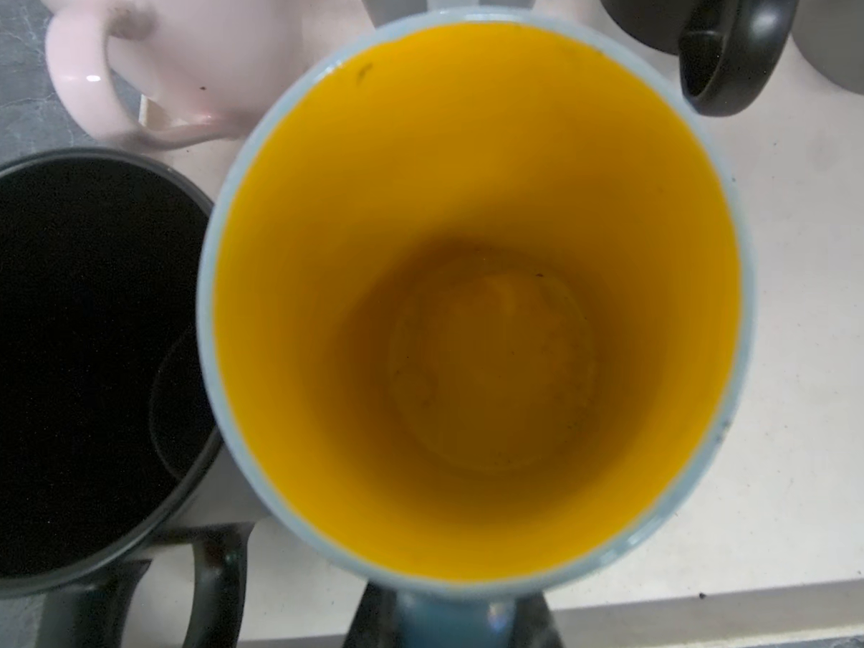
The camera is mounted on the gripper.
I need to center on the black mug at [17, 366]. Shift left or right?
Left.
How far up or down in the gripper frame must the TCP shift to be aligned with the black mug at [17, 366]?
0.022 metres up.
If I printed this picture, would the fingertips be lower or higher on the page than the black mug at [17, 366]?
Lower.
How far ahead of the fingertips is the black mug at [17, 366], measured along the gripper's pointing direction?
0.037 metres.
